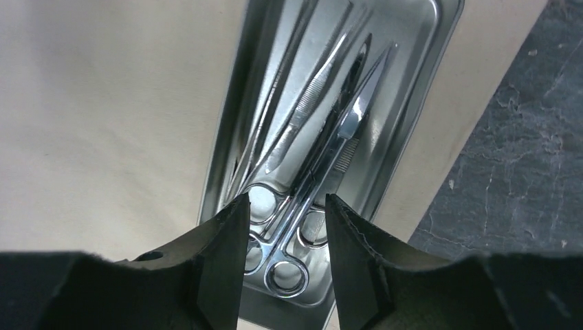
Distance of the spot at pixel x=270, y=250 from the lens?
0.19 m.
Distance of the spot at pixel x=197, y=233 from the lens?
0.09 m.
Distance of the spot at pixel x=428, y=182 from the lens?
0.16 m.
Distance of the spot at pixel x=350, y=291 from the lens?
0.08 m.
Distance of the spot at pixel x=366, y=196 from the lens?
0.17 m.
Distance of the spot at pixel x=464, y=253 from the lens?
0.18 m.
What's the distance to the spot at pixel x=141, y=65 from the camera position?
0.17 m.
